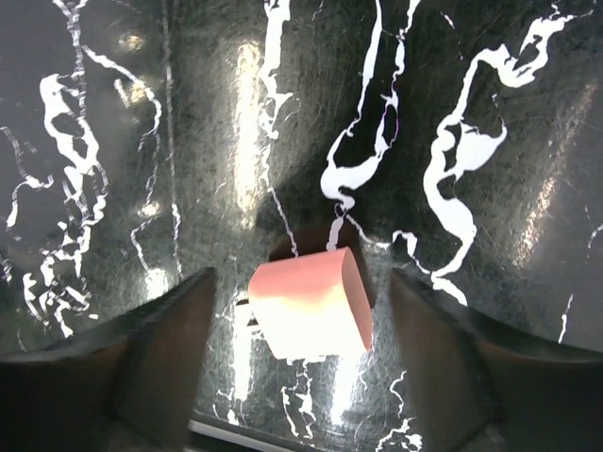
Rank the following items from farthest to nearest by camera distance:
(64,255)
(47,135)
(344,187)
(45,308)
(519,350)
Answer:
1. (45,308)
2. (64,255)
3. (47,135)
4. (344,187)
5. (519,350)

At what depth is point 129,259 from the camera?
196 mm

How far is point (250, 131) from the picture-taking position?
0.15 metres

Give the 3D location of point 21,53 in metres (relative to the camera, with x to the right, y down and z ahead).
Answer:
(-0.119, -0.073, 0.158)

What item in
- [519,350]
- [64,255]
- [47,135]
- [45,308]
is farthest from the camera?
[45,308]

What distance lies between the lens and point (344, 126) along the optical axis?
0.14 metres

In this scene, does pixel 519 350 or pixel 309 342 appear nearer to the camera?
pixel 519 350

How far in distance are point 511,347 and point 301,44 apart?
0.11 metres

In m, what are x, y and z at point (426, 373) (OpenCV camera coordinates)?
(0.035, 0.042, 0.104)

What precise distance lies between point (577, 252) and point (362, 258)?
8.3cm

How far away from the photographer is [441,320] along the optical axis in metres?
0.09

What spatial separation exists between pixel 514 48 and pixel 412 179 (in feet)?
0.17

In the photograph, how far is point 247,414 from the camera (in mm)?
232

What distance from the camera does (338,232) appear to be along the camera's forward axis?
6.28 inches

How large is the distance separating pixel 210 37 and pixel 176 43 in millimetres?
14

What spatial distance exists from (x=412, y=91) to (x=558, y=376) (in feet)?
0.34

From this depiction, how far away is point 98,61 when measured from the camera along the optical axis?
0.496 feet

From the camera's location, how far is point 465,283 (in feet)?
0.51

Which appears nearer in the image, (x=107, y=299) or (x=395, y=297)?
(x=395, y=297)

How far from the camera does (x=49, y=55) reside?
0.15 m

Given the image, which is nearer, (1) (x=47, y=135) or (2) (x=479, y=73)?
(2) (x=479, y=73)

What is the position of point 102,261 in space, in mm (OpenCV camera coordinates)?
(-109, 20, 202)

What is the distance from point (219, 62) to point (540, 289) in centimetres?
15.6
